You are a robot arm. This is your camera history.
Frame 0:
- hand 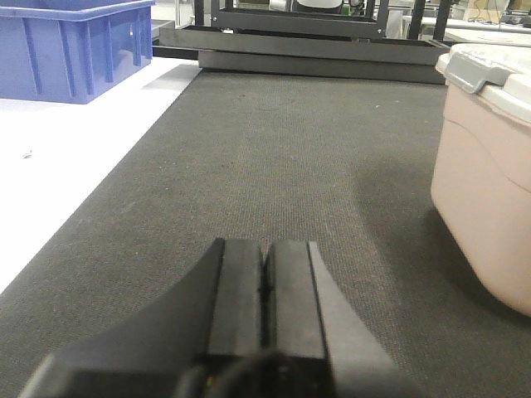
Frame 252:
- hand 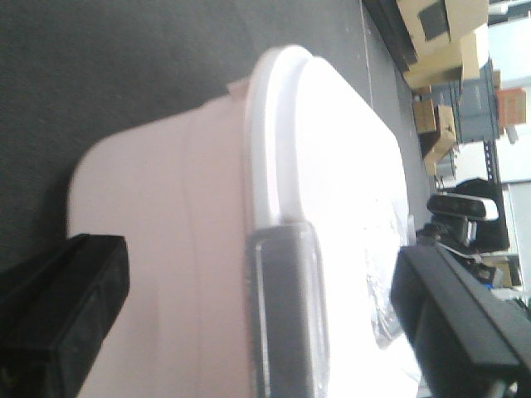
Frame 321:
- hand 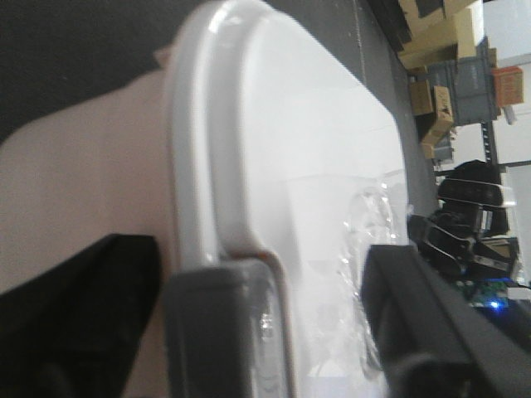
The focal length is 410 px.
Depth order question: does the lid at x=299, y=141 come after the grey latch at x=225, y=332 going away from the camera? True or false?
true
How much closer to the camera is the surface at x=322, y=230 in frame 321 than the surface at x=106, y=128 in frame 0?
493 mm
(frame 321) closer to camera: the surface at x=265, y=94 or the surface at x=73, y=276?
the surface at x=73, y=276
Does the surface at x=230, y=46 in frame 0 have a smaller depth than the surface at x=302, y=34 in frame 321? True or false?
false
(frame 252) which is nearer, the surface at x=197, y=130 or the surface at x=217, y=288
the surface at x=217, y=288
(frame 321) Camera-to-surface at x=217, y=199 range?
101 mm
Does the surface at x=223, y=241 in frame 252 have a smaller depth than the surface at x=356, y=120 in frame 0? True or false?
true
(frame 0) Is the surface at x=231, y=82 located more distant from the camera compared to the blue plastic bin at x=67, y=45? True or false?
true
